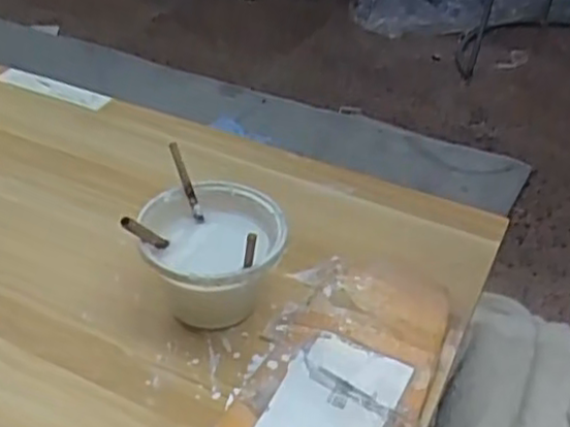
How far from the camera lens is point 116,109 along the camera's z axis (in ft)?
2.619

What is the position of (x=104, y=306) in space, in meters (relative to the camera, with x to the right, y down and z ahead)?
(-0.142, 0.074, 0.588)

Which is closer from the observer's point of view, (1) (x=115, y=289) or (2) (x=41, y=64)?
(1) (x=115, y=289)

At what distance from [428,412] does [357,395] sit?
0.171 ft

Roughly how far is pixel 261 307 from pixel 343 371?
0.090m

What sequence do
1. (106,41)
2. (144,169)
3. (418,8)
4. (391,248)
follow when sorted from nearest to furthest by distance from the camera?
(391,248), (144,169), (106,41), (418,8)

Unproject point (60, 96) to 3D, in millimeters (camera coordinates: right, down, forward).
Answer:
(-251, -131, 832)

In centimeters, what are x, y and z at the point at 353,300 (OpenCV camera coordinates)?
(5.6, 7.1, 61.0)

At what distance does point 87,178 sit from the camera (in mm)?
714

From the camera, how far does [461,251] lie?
26.72 inches

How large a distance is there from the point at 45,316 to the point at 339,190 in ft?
0.981

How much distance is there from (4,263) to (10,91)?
0.924 feet

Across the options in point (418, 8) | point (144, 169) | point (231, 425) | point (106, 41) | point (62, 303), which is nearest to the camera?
point (231, 425)

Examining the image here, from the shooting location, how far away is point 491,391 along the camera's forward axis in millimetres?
718

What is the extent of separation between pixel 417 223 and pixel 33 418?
0.379 m

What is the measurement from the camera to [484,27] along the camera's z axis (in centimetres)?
279.2

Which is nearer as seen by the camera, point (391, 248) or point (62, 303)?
point (62, 303)

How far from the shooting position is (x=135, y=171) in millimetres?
741

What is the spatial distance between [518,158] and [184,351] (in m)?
1.689

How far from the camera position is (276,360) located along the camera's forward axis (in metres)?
0.559

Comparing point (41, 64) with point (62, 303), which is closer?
point (62, 303)

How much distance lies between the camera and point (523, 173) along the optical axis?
2053 millimetres

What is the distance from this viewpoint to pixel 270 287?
24.04 inches
